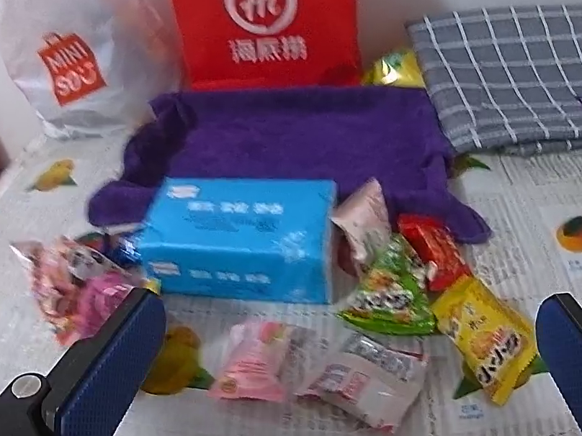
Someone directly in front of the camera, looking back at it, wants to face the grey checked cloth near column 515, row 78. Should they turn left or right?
Left.
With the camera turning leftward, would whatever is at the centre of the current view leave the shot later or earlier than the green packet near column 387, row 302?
Later.
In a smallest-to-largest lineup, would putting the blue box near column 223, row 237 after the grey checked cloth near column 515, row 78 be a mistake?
Yes.
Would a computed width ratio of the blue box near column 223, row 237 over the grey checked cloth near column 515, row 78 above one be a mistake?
Yes.
